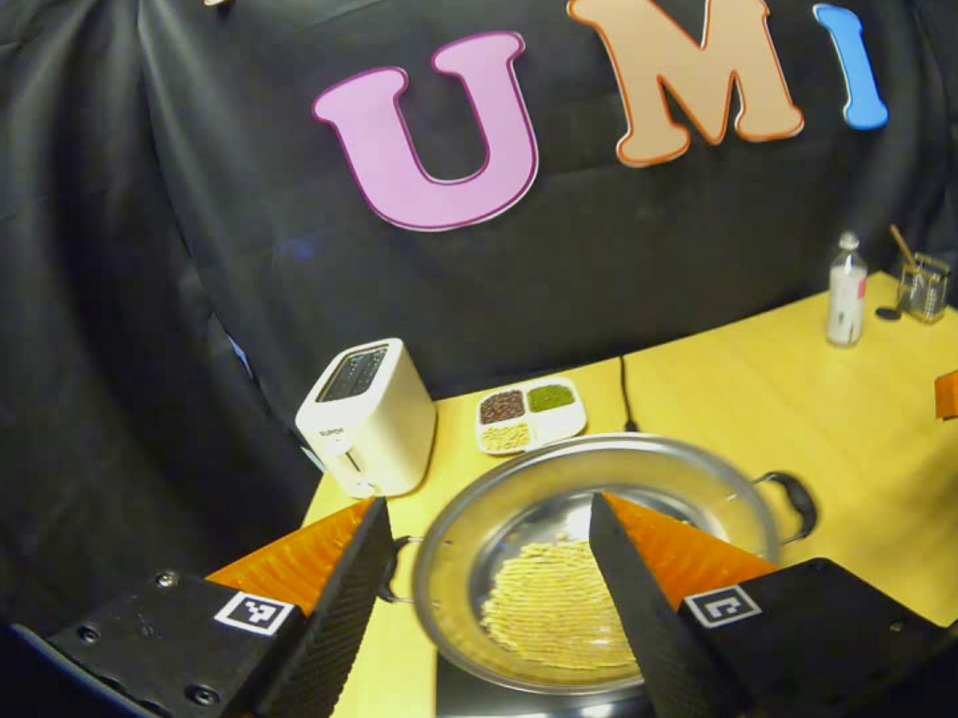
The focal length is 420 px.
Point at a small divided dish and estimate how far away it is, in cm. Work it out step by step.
Position in the image: (529, 414)
Endpoints: (476, 430), (580, 400)
Apparent size = √((580 − 476)² + (430 − 400)²) = 108 px
Actual size ≈ 15.9 cm
Distance from the camera = focal length × actual size / apparent size = 420 × 15.9 / 108 = 61.8 cm
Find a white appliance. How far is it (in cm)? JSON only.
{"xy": [369, 412], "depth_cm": 46.4}
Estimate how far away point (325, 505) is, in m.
0.518
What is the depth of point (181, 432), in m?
0.508
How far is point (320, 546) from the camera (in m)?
0.096
